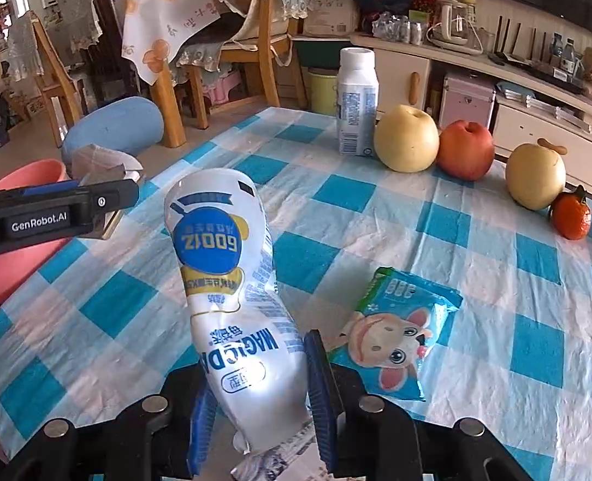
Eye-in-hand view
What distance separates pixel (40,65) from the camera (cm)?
115.9 centimeters
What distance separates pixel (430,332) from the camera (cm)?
19.2 centimeters
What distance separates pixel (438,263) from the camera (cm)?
27.8 centimeters
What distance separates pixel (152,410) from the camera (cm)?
6.9 centimeters
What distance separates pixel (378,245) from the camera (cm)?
29.5 centimeters
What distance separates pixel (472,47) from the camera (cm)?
109.6 centimeters
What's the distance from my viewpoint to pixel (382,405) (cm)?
7.6 centimeters
